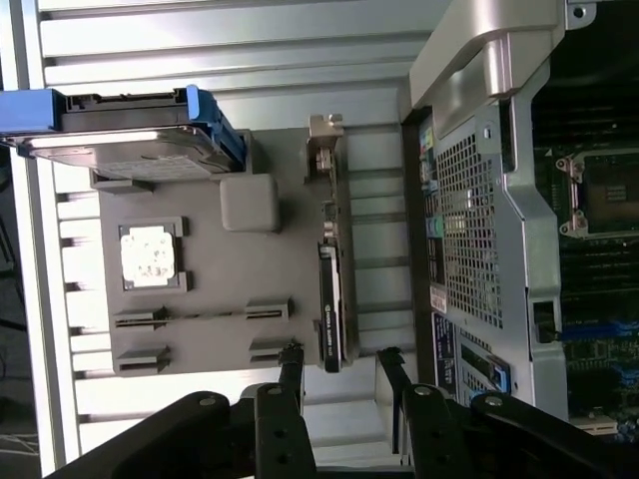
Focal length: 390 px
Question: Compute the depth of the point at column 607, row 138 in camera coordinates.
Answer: It's roughly 33.1 cm from the lens.

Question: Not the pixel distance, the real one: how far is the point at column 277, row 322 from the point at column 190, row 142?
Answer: Straight line: 18.5 cm.

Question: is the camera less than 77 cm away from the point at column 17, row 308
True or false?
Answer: false

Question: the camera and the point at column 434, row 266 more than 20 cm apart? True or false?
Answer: true

